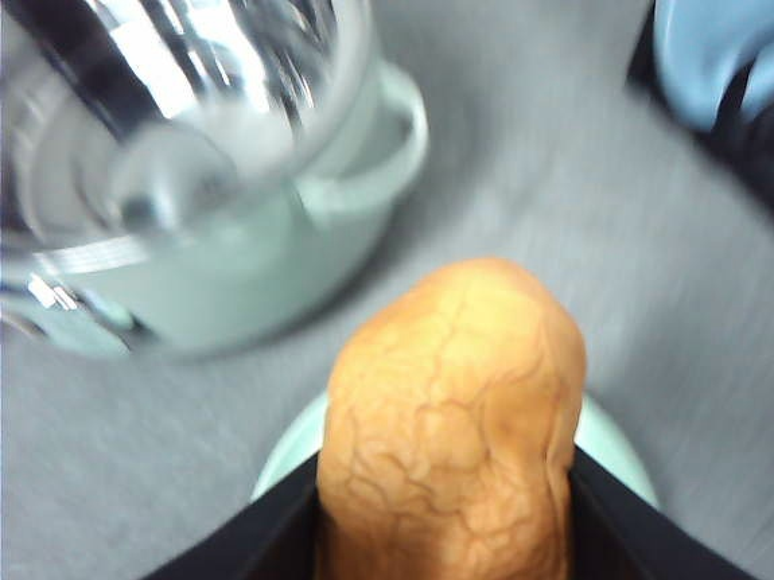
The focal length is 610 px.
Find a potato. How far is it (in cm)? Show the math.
Location: (455, 389)
Opposite edges: (324, 446), (571, 463)
Apparent size = √((571 − 324)² + (463 − 446)²) = 248 px
True size ≈ 4.4 cm
Distance from the camera = focal length × true size / apparent size = 610 × 4.4 / 248 = 10.8 cm
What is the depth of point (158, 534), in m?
0.324
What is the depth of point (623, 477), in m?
0.305
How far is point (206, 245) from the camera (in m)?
0.246
